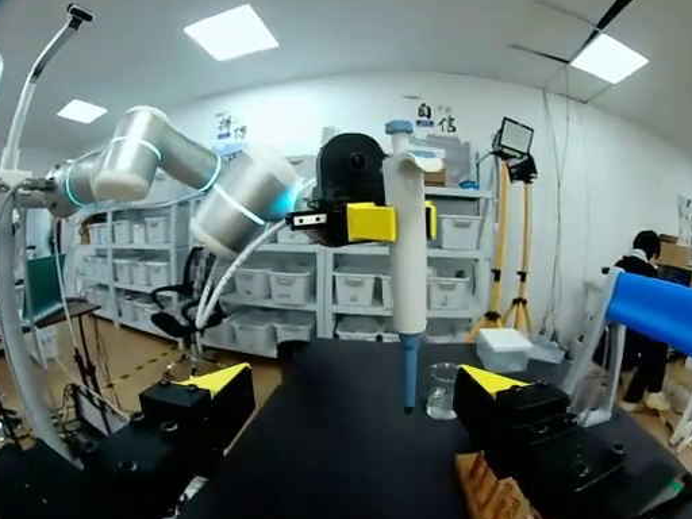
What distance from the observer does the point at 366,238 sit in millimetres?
175

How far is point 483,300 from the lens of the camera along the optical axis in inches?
80.95

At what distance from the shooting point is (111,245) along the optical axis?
93.60 inches

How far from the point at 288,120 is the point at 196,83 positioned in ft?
3.873

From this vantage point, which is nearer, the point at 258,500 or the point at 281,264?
the point at 258,500

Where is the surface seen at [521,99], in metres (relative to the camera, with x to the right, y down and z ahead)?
(1.676, -1.579, 2.061)

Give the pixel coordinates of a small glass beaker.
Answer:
(441, 388)

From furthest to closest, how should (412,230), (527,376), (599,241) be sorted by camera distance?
(599,241) > (527,376) > (412,230)

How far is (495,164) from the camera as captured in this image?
1.659m

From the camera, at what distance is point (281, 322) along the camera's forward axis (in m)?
2.152

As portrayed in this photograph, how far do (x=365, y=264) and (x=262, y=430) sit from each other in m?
1.947

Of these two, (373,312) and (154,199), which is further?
(154,199)

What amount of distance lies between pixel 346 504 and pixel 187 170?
0.619m

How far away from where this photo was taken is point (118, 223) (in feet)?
7.768

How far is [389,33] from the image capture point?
5.504 feet

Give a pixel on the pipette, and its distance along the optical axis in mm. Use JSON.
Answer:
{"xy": [404, 265], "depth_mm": 172}

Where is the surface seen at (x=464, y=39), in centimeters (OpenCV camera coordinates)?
(90.4, -174.1, 160.1)

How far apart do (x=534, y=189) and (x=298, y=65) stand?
8.084 ft

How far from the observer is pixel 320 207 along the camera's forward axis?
27.1 centimetres
